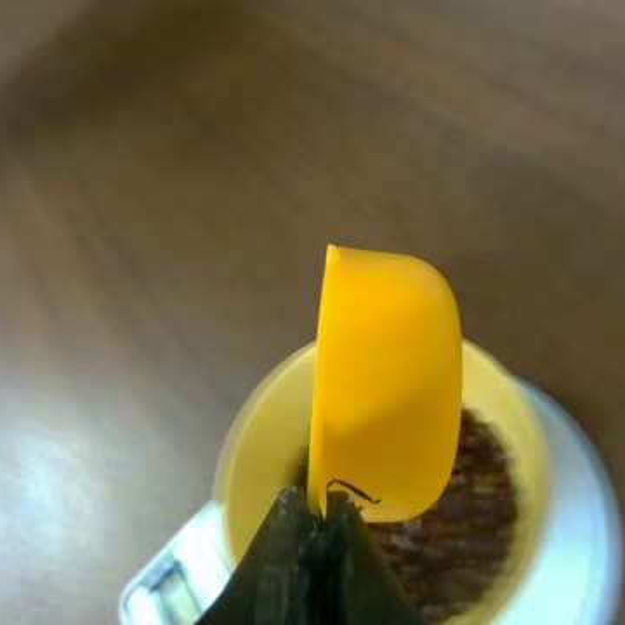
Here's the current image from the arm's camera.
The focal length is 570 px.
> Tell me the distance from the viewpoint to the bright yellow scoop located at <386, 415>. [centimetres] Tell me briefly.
The camera sees the bright yellow scoop located at <386, 415> at a depth of 10.8 cm.
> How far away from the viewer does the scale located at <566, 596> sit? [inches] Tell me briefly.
The camera sees the scale located at <566, 596> at a depth of 7.7 in.
